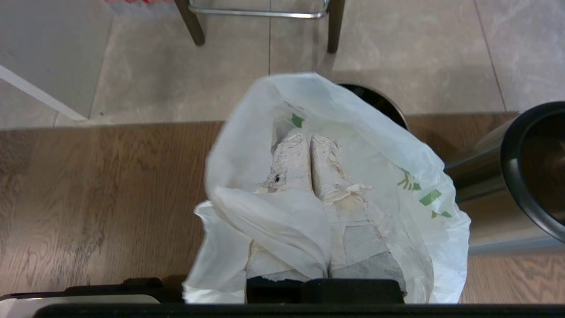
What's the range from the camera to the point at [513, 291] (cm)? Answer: 62.1 centimeters
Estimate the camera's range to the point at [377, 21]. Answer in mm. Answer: 859 millimeters
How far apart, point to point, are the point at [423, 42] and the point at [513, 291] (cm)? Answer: 66.9 centimeters
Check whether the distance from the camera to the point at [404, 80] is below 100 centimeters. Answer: yes
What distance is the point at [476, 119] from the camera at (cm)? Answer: 73.9 centimeters
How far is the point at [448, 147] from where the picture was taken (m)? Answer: 0.720 meters
